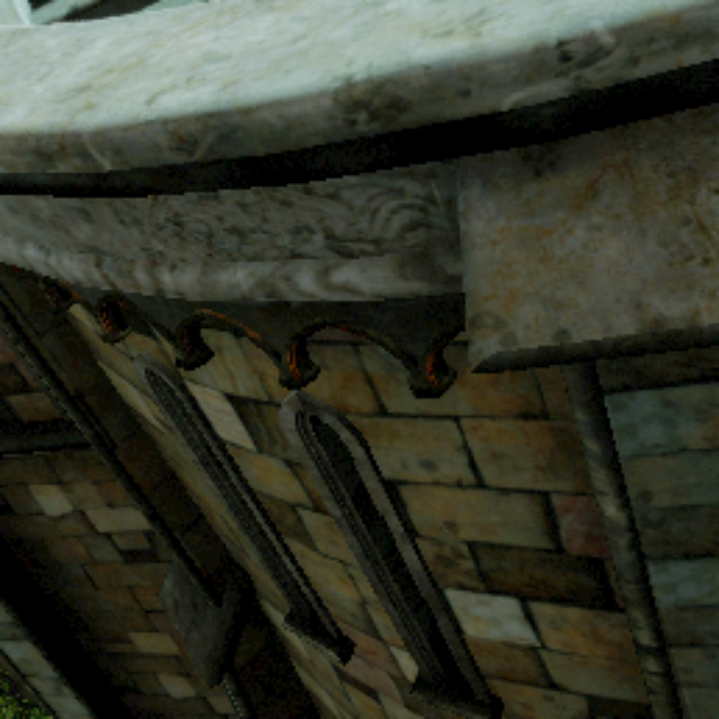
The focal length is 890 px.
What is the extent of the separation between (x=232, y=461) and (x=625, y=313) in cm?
296

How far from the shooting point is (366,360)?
3572 mm

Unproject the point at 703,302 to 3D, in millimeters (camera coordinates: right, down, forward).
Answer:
(783, -149, 2186)

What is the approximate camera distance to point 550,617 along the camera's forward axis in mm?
4617

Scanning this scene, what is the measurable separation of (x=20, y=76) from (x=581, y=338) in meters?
2.22

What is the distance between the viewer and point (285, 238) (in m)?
2.81

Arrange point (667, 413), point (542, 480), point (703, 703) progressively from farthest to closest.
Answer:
point (703, 703) → point (542, 480) → point (667, 413)

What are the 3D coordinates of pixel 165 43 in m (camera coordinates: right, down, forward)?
(-0.65, -1.06, 2.82)

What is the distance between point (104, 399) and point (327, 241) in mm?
3450

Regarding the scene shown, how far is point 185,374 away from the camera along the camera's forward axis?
4.34m

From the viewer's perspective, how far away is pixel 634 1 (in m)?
1.96

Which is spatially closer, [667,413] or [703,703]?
[667,413]

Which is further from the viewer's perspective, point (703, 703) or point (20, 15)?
point (20, 15)

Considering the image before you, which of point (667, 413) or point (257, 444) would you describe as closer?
point (667, 413)

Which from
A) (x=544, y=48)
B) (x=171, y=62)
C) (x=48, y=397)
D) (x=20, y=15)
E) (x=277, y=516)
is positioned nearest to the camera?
(x=544, y=48)

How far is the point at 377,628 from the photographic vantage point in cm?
551

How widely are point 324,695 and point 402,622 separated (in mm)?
2867

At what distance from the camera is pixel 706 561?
3468 millimetres

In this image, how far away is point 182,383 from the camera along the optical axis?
4.44 m

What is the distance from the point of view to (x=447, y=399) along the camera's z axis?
3.61m

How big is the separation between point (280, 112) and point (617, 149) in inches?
33.5

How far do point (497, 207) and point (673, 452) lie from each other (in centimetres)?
117

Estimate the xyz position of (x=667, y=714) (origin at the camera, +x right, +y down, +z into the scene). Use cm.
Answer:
(127, 146, 424)
